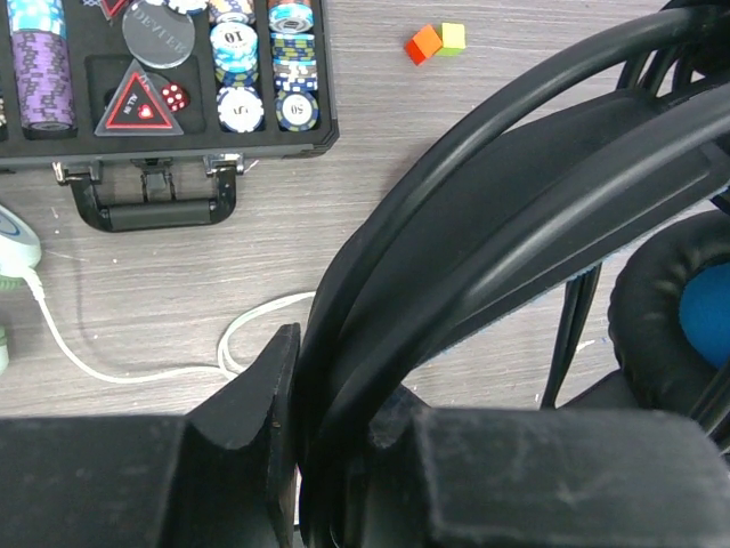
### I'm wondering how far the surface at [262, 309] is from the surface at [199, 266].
Just about 7.6 cm.

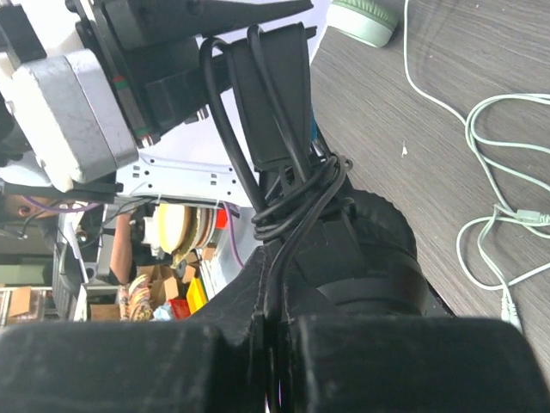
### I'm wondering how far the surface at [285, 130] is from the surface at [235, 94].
Just about 3.3 cm.

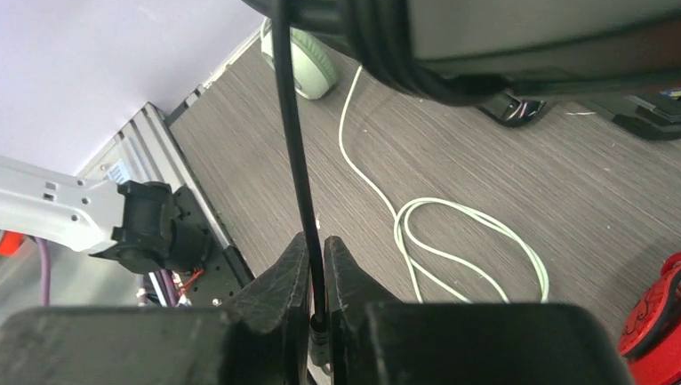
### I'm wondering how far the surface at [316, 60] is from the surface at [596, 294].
Just about 35.7 cm.

